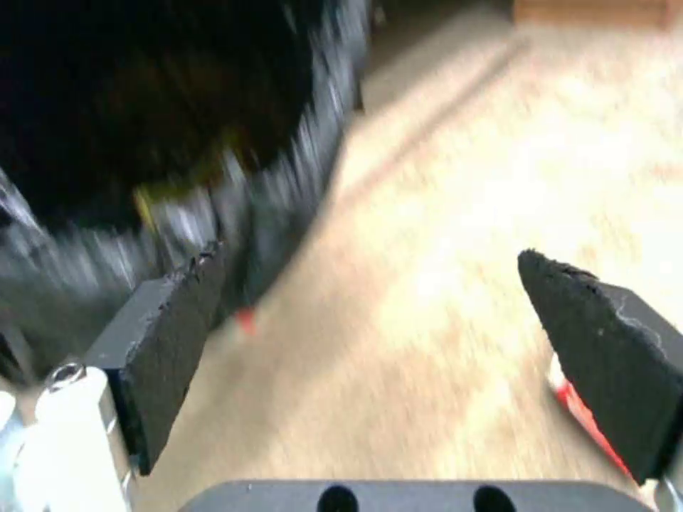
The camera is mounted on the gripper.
Question: Camera distance of the surface at (x=567, y=149), in millimeters?
Answer: about 613 millimetres

Question: Now find how far the surface at (x=659, y=123) is from the surface at (x=380, y=77). I need it in millimeters.
Answer: about 612 millimetres

Question: does the surface at (x=414, y=153) sit further than 300 millimetres away from the lens
(yes/no)
Answer: yes

Question: The surface at (x=659, y=123) is how far from the camera, in millimeters?
Answer: about 609 millimetres

